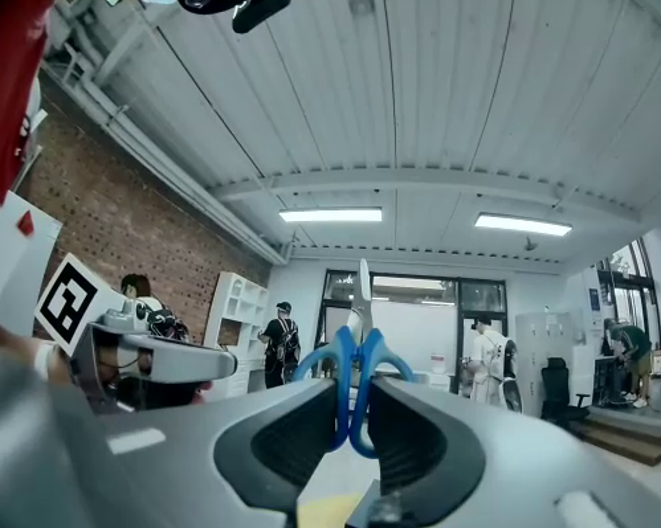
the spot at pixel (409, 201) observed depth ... 2.21 m
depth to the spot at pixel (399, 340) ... 3.22 m
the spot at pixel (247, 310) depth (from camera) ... 3.11 m
